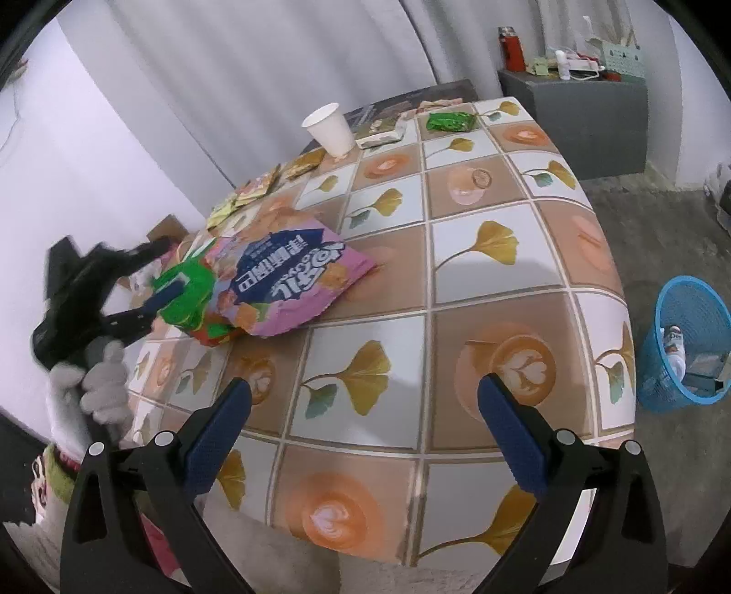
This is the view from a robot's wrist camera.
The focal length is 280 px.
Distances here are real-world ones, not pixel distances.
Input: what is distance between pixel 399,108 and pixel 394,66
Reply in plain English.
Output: Roughly 35.6 cm.
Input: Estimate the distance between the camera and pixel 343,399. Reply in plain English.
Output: It's about 18.2 cm away.
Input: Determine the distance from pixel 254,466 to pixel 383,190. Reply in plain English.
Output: roughly 31.2 cm
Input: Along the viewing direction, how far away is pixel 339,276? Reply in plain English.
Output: Depth: 23.0 cm.
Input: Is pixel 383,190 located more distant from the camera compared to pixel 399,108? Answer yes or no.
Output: No.
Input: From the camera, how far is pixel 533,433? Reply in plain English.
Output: Depth: 6.6 cm.
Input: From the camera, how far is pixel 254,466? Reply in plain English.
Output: Pixel 254,466 sits about 17.5 cm away.
